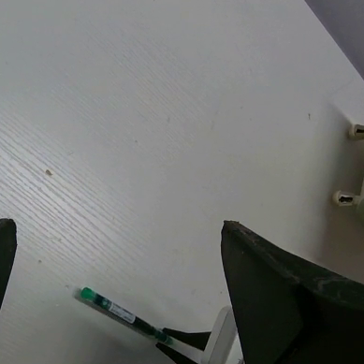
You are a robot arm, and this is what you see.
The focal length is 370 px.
How far forward along the tool axis does the pen at 119,311 sit relative to the gripper's fingertips? Use centimeters. Approximately 4.5 centimetres.
